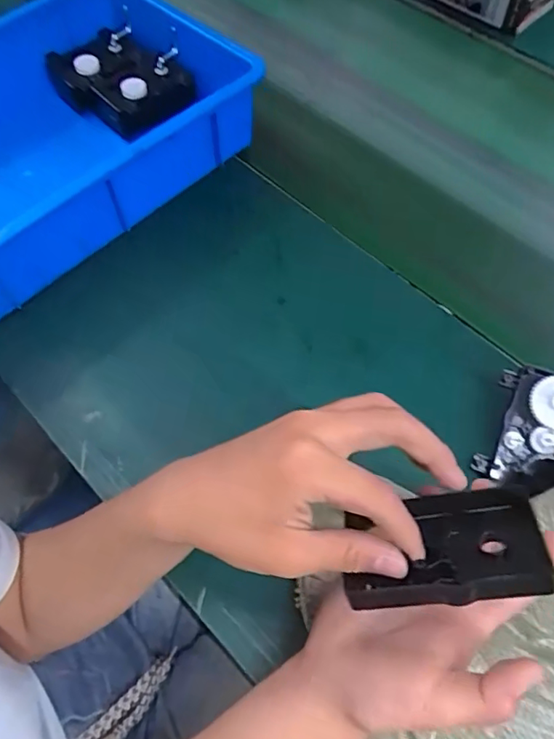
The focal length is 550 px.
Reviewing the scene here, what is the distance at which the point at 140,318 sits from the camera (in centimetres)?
54.8

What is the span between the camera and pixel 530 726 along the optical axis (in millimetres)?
362

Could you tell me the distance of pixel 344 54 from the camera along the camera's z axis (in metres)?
0.819

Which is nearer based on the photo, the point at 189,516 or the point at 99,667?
the point at 189,516

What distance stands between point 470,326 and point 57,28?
0.609m

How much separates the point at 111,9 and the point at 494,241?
1.758ft

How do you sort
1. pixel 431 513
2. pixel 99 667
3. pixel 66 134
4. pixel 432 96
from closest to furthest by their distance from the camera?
pixel 431 513
pixel 99 667
pixel 66 134
pixel 432 96

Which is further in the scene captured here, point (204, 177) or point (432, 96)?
point (432, 96)

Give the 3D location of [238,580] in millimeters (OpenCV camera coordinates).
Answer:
(-30, 162, 423)

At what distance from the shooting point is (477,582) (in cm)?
26.6

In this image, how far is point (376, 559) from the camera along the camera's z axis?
0.916ft

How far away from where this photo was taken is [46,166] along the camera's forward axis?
65.0 centimetres

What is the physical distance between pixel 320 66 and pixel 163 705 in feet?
2.618

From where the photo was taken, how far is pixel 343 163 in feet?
2.135

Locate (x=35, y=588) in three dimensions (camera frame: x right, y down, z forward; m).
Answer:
(-0.181, 0.164, 0.411)

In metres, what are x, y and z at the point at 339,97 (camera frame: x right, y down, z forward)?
(0.085, -0.367, 0.740)

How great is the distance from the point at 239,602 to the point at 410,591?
0.185m

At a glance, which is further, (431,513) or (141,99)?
(141,99)

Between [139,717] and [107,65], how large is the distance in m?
0.690

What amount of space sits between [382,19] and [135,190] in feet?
1.818

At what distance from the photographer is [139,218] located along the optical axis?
57.2 cm

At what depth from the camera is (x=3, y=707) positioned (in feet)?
1.075

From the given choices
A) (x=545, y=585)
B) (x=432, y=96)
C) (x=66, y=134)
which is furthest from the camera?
(x=432, y=96)
